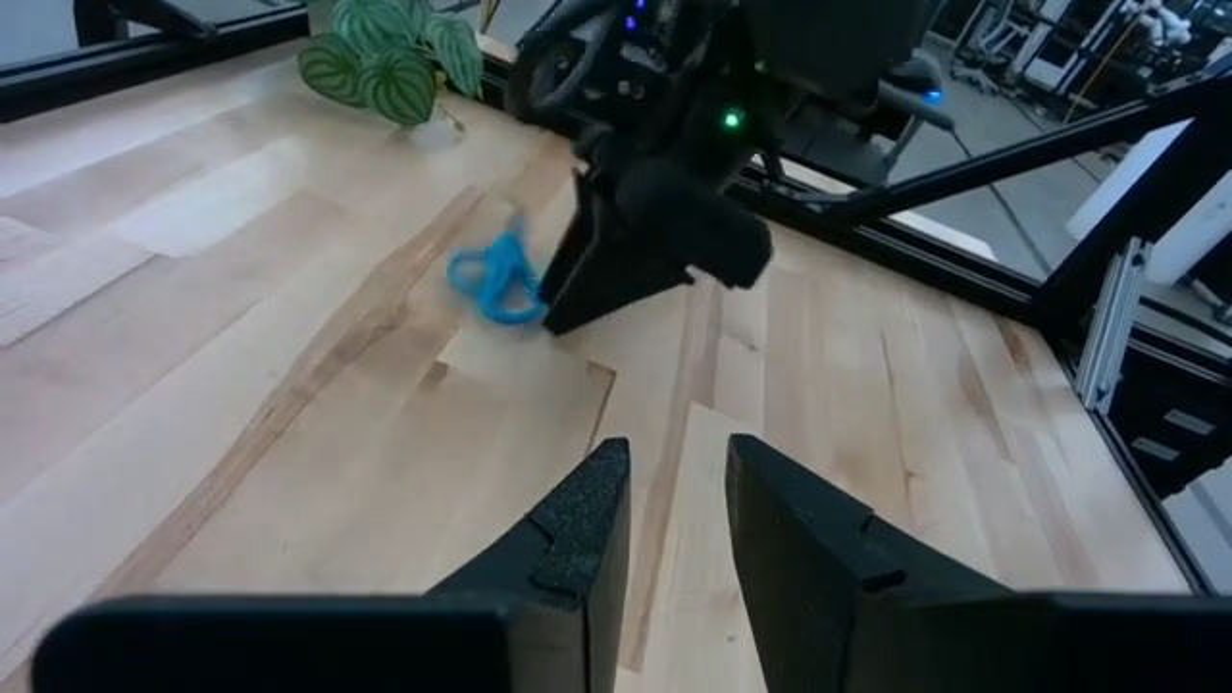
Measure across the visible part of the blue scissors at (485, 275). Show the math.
Actual size ≈ 4.8 cm
Edge pixels: (451, 283), (530, 266)
Size in the image = √((530 - 451)² + (283 - 266)²) = 81 px
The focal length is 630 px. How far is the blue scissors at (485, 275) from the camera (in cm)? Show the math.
Distance = focal length × actual size / size in the image = 630 × 4.8 / 81 = 37.3 cm
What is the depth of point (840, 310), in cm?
47.8
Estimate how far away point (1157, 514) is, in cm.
40.7
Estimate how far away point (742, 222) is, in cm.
24.2
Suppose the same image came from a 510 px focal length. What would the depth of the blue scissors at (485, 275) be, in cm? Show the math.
Distance = focal length × actual size / size in the image = 510 × 4.8 / 81 = 30.2 cm
